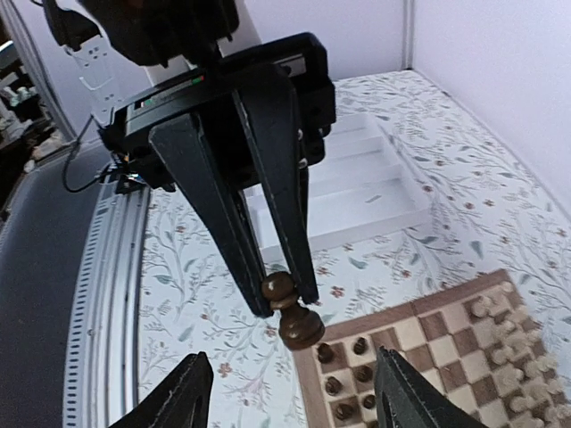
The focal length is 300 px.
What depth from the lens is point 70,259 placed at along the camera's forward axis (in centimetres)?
46.7

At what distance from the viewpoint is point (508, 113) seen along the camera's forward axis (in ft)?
1.613

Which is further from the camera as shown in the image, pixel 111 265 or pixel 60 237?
pixel 60 237

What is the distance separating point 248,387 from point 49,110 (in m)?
0.875

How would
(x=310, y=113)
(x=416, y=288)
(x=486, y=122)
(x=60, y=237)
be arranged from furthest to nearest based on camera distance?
1. (x=486, y=122)
2. (x=60, y=237)
3. (x=416, y=288)
4. (x=310, y=113)

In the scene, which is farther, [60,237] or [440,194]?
[60,237]

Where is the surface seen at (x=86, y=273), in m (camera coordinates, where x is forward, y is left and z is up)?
(0.441, 0.348, -0.106)

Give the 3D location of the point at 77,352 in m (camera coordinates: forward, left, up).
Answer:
(0.344, 0.311, -0.209)

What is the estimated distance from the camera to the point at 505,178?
447mm

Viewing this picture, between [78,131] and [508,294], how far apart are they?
3.456 ft

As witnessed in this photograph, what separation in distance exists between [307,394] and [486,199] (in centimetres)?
40.0

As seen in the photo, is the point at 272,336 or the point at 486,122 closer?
the point at 272,336

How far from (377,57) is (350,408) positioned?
870 mm

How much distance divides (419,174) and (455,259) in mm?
171

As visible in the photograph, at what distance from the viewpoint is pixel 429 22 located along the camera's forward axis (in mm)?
632

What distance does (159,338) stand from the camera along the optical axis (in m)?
0.356

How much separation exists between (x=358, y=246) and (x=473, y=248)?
170 mm

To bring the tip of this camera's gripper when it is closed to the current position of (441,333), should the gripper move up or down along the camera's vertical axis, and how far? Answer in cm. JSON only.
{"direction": "down", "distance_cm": 8.0}

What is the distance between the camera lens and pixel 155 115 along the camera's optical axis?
0.107 m

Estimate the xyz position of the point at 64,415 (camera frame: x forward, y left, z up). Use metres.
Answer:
(0.277, 0.309, -0.284)

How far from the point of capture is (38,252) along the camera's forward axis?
19.36 inches

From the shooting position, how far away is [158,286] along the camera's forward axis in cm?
41.0

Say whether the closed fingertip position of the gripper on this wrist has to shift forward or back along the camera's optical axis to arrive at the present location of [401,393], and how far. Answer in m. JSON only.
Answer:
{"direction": "back", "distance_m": 0.021}

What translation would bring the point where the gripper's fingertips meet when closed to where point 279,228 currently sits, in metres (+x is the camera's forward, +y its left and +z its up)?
(0.006, 0.004, 0.047)

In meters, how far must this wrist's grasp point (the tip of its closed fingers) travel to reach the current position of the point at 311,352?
0.230

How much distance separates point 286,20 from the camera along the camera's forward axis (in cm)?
66.9

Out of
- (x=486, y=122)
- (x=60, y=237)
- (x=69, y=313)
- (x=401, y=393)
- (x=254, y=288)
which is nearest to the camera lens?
(x=401, y=393)
